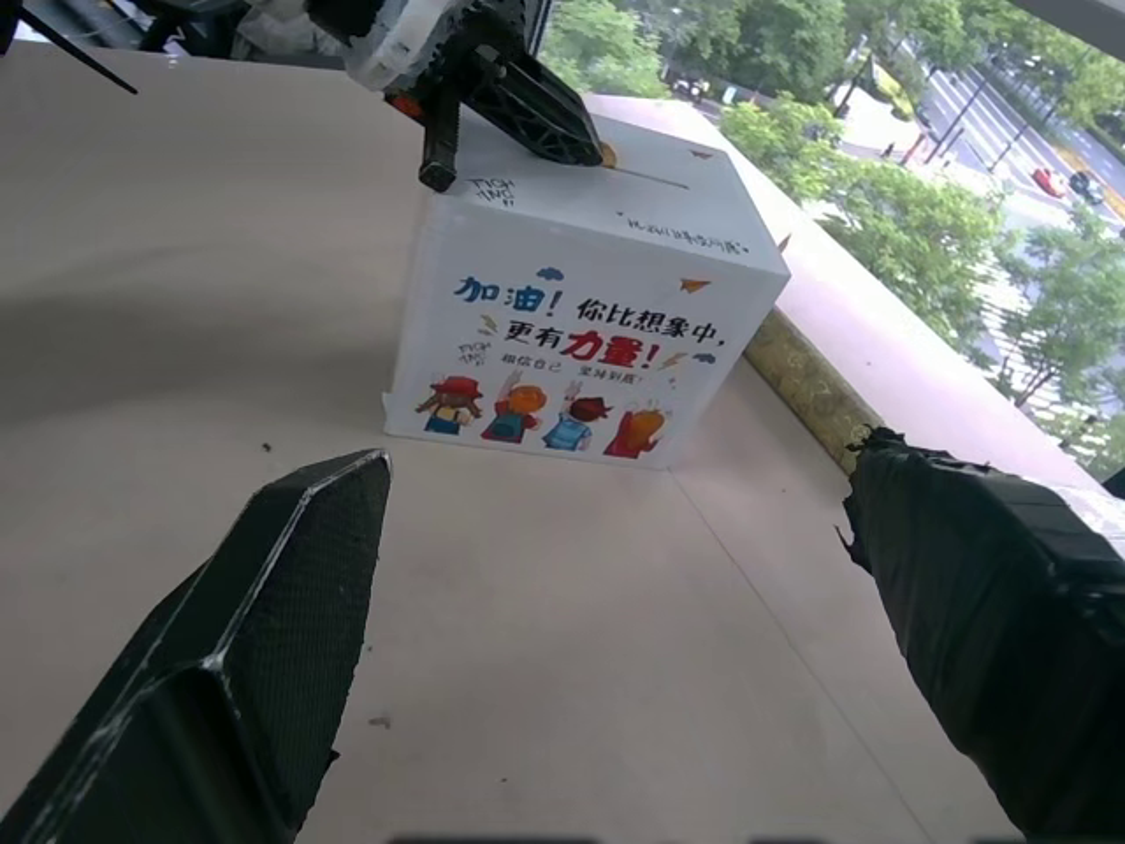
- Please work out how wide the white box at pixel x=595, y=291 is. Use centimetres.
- 17.9cm
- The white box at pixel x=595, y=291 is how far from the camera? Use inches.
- 13.3in
